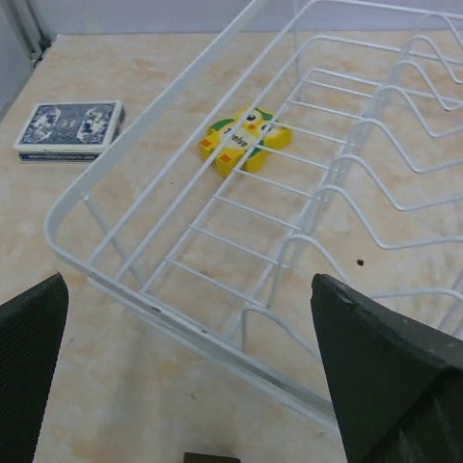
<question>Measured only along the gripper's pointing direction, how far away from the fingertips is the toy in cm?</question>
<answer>21.6 centimetres</answer>
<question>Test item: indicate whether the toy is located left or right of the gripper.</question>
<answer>right</answer>
